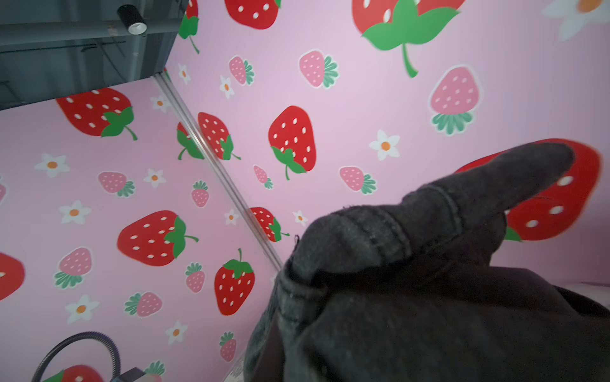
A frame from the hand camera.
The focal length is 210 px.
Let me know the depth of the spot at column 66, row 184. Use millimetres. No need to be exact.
about 599 mm
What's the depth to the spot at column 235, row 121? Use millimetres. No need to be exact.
about 700 mm
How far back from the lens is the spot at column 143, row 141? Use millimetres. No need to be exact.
about 741 mm
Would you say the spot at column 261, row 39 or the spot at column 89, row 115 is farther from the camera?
the spot at column 89, row 115
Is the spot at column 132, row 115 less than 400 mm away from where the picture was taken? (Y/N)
N
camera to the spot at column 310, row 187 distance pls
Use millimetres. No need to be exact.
about 640 mm
